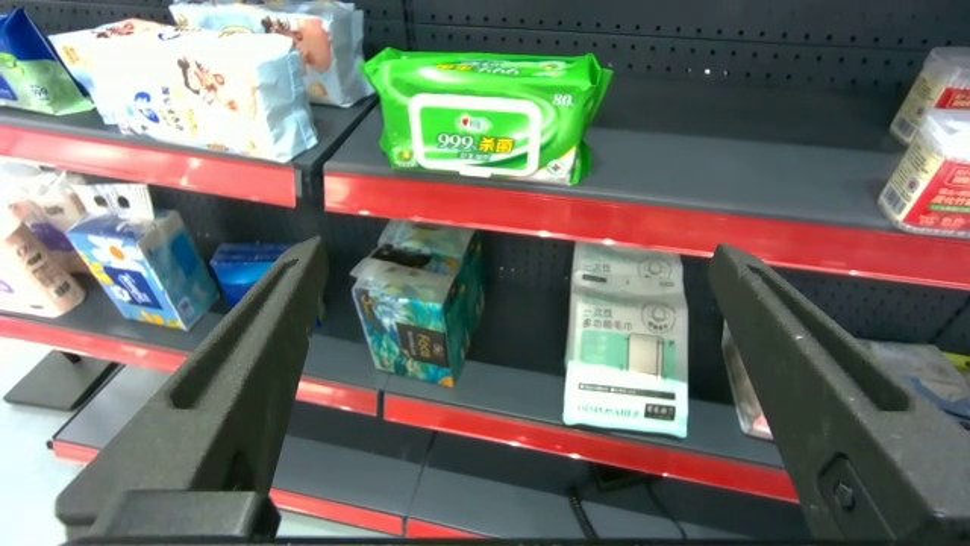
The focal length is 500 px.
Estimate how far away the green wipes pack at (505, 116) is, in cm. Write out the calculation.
Real size ≈ 17.8 cm
Opposite edges: (384, 113), (591, 119)
Size in the image = √((591 - 384)² + (119 - 113)²) = 207 px
Distance from the camera = focal length × real size / size in the image = 500 × 17.8 / 207 = 43.0 cm
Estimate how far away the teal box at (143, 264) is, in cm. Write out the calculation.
Real size ≈ 18.6 cm
Opposite edges: (119, 217), (176, 328)
Size in the image = √((176 - 119)² + (328 - 217)²) = 125 px
Distance from the camera = focal length × real size / size in the image = 500 × 18.6 / 125 = 74.4 cm
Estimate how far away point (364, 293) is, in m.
0.645
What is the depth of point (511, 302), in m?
0.874
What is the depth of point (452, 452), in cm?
101.0
